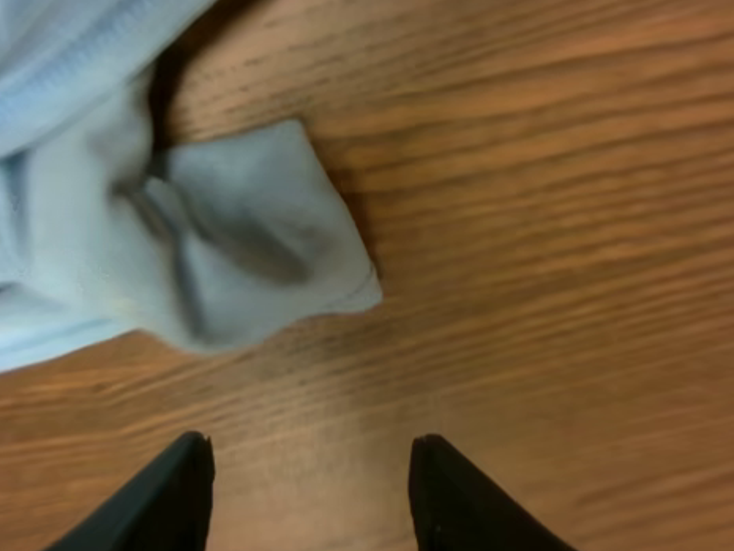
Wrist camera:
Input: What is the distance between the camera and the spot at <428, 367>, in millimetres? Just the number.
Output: 187
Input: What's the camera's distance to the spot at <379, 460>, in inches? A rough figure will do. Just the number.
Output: 8
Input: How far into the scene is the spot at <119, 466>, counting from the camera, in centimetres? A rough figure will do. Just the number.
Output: 19
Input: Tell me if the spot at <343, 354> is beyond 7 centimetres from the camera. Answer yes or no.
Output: yes
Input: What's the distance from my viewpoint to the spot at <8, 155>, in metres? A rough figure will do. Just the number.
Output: 0.14
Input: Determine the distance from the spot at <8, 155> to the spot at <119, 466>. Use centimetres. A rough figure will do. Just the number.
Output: 12
